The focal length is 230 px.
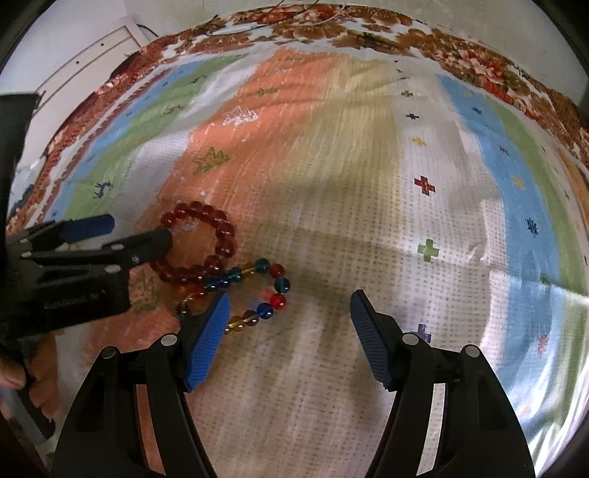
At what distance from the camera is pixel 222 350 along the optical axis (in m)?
0.119

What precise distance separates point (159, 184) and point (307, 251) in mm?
159

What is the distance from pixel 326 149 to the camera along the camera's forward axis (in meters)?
0.185

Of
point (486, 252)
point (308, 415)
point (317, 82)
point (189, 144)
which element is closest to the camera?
point (308, 415)

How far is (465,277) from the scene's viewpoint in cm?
12.0

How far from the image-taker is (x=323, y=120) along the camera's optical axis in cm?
20.8

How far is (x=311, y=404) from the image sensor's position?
0.101 meters

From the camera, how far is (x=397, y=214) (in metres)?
0.147

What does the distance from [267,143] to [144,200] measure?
131 millimetres

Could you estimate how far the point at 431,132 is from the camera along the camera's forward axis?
18.8 centimetres

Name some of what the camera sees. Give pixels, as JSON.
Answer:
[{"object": "white cabinet", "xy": [92, 63]}, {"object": "multicoloured bracelet", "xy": [258, 291]}, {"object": "red bracelet", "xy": [206, 243]}]

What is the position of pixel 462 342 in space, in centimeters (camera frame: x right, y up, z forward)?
(10.6, -6.3, 10.2)

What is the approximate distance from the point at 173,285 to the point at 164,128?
22.1 centimetres

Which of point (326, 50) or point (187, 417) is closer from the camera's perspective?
point (187, 417)

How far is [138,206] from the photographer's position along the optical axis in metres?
0.178

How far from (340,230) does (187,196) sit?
5.06 inches

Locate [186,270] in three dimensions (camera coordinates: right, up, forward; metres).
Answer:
(-0.073, -0.020, 0.141)

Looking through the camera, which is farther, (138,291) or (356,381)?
(138,291)
